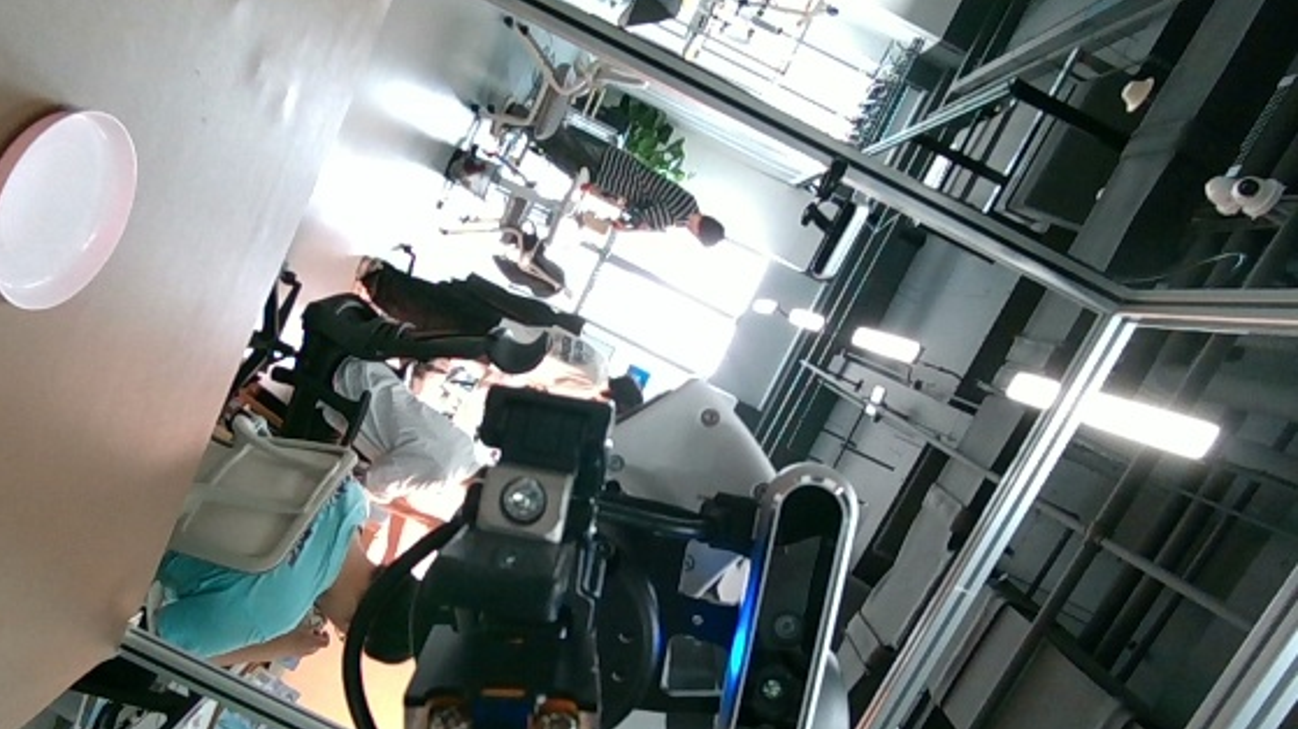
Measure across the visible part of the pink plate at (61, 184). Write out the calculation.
Real span ≈ 17.5 cm
Opposite edges: (8, 301), (101, 114)
Apparent span = √((101 - 8)² + (301 - 114)²) = 209 px
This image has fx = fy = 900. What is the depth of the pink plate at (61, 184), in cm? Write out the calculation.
Distance = focal length × real span / apparent span = 900 × 17.5 / 209 = 75.4 cm
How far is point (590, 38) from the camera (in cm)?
132.4
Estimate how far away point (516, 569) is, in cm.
14.1
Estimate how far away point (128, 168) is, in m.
0.819
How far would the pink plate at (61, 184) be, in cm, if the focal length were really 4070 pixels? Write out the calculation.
Distance = focal length × real span / apparent span = 4070 × 17.5 / 209 = 340.8 cm
